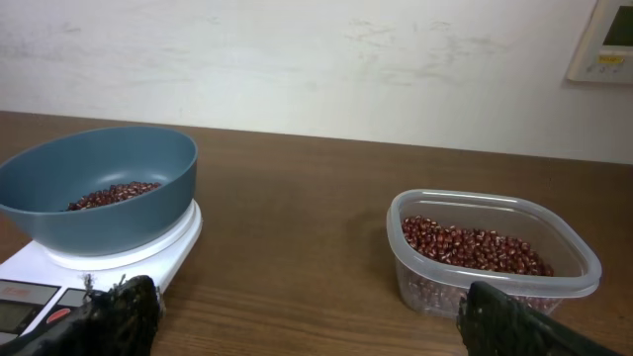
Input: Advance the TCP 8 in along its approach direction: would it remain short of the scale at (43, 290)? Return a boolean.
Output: False
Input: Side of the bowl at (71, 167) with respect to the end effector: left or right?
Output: Hmm, left.
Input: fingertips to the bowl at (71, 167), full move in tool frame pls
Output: Using the gripper's own axes, the move from the fingertips to the bowl at (71, 167) is 10.3 in left, 2.4 in down and 9.5 in forward.
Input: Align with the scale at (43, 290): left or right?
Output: Going by the photo, left.
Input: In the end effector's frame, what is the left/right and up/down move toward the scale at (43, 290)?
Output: Move the gripper 9.0 in left and 5.0 in down.
